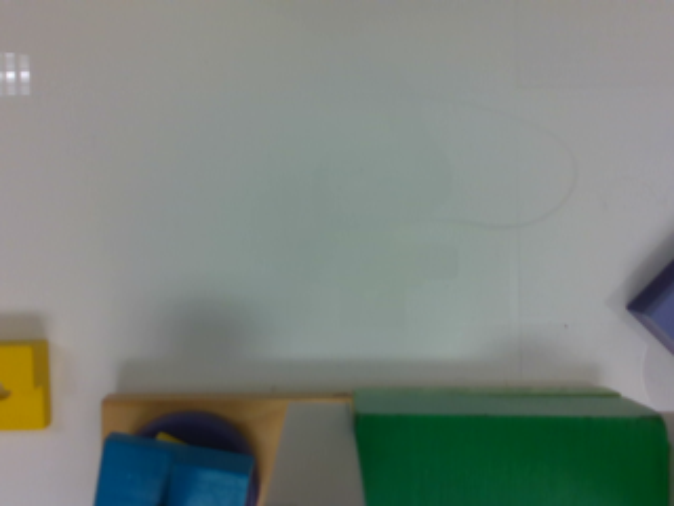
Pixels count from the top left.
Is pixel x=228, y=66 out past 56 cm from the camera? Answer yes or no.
No

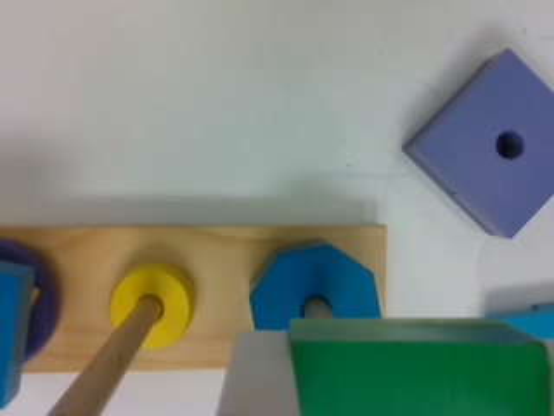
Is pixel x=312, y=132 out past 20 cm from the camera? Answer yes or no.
Yes

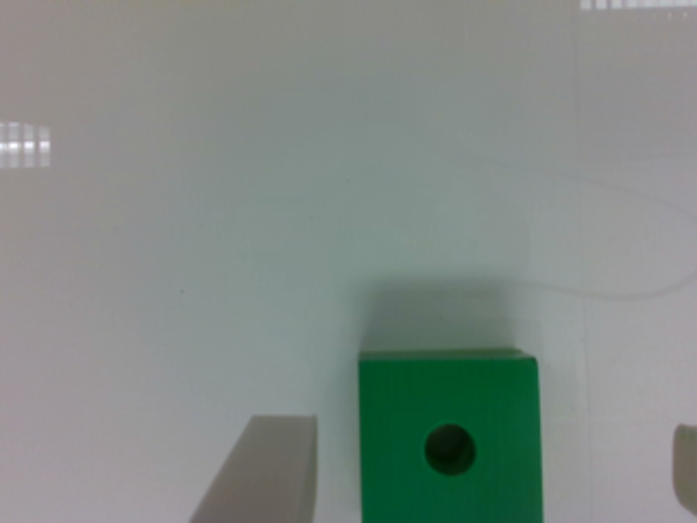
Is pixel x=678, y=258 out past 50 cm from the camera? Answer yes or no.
No

